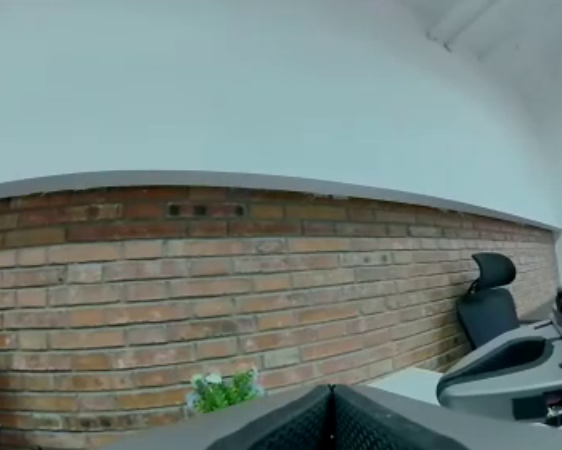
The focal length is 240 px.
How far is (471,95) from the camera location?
1.383 m

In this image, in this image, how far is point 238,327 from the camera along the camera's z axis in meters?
0.684

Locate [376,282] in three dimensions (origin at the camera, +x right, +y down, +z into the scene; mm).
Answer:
(364, 215, 858)

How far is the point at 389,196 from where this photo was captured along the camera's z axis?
89.0 centimetres

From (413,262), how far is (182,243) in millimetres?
900

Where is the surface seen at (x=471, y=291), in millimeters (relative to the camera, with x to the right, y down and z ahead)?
(945, 309, 943)

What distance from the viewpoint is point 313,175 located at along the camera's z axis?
2.456ft

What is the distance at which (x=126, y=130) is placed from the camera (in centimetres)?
63.8

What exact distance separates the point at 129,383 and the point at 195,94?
0.860 meters

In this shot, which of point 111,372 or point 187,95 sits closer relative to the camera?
point 111,372

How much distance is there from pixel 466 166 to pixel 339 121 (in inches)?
30.65

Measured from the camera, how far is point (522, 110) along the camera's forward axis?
6.337 feet

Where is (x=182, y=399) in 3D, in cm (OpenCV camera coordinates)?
(-30.4, 47.8, 57.5)

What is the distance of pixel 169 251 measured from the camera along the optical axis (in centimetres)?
71.0

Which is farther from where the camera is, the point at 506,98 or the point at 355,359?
the point at 506,98

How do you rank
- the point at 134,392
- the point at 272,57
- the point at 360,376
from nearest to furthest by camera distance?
the point at 134,392, the point at 360,376, the point at 272,57

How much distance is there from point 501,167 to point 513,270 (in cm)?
78.4

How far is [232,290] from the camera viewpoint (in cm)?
71.7

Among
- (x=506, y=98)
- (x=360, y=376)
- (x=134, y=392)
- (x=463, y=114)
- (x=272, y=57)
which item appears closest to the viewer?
(x=134, y=392)

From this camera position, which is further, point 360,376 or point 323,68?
point 323,68

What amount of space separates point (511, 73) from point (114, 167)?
12.434 feet

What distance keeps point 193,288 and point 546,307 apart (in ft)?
7.637

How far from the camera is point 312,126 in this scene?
2.656 feet
